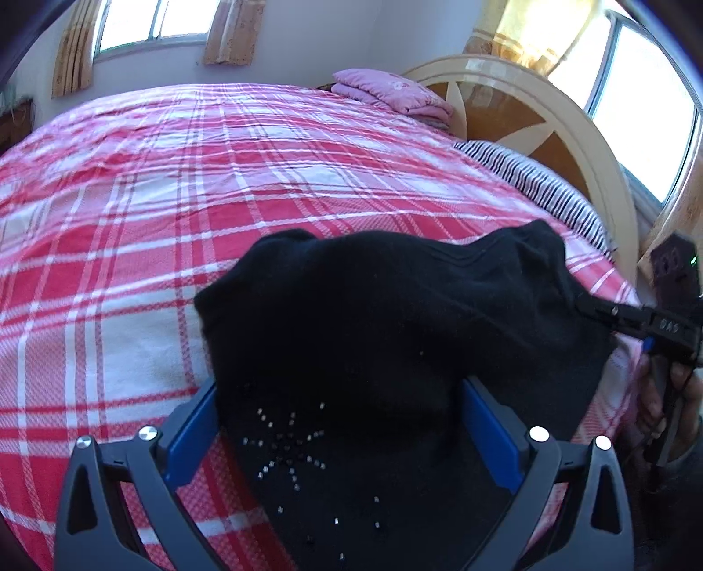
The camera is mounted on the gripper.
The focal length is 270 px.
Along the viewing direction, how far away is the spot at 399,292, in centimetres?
Close to 9.5 cm.
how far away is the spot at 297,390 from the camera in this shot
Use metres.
Roughly 0.094 m from the viewpoint.
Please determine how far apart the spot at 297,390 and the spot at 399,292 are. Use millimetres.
I get 51 mm.
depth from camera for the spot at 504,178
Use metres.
About 0.665 m from the camera.
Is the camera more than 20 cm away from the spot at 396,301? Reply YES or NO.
NO
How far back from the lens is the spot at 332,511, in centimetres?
7.2 cm or so.
